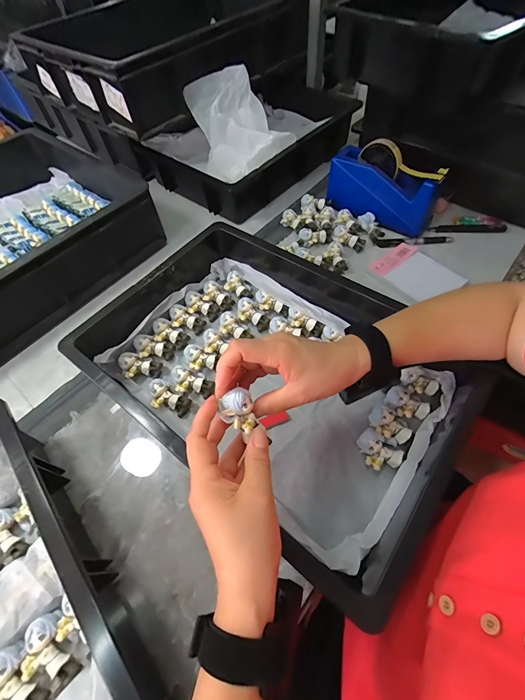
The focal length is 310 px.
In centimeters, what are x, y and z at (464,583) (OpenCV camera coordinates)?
(14.5, 16.7, 22.3)

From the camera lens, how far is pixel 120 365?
44.4 cm

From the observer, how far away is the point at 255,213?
2.097ft

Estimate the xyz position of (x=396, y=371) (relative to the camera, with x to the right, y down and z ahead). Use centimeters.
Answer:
(13.2, 2.1, 30.8)

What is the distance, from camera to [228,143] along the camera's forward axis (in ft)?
2.038

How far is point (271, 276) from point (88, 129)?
0.644m

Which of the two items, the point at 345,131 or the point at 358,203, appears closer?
the point at 358,203

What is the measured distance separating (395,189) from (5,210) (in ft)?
2.487

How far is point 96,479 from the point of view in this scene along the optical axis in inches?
15.21

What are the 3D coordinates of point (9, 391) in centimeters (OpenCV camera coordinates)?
(-37.5, 6.1, 46.3)

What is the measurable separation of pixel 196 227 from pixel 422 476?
59.2cm

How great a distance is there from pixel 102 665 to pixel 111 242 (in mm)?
525

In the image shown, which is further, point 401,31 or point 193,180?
point 193,180

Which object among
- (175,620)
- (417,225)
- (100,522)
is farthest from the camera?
(417,225)

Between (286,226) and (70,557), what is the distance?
1.906 ft

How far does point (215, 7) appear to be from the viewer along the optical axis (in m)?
0.800

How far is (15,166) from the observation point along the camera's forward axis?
0.678 meters

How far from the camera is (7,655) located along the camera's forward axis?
0.913 ft

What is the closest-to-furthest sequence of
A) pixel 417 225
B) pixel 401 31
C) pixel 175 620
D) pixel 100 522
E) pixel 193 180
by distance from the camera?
pixel 175 620, pixel 100 522, pixel 401 31, pixel 417 225, pixel 193 180

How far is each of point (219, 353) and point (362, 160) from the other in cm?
40.5

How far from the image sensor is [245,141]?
0.605m

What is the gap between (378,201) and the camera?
54.0cm

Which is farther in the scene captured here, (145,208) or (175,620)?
(145,208)
